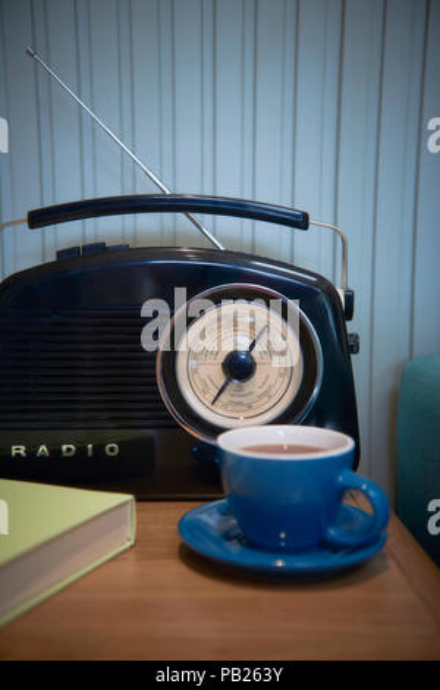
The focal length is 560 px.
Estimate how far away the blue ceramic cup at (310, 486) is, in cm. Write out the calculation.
Edges: (224, 493), (384, 493)
Actual size ≈ 12.6 cm
Size in pixels = 384 − 224 = 160 px
Depth = focal length × actual size / size in pixels = 560 × 12.6 / 160 = 44.1 cm
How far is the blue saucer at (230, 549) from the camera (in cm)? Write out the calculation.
Edges: (178, 534), (385, 542)
Actual size ≈ 16.4 cm
Size in pixels = √((385 − 178)² + (542 − 534)²) = 207 px
Depth = focal length × actual size / size in pixels = 560 × 16.4 / 207 = 44.4 cm
